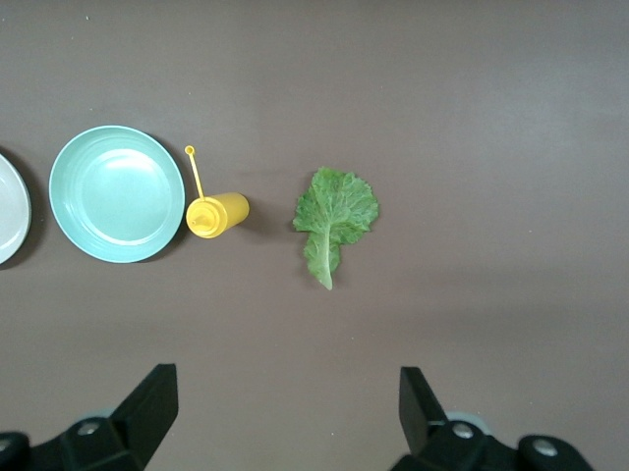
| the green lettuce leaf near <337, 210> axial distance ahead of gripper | 397 mm |
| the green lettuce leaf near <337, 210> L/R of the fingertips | Right |
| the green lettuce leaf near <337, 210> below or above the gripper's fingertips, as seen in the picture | Above |
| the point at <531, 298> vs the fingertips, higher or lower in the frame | Higher |
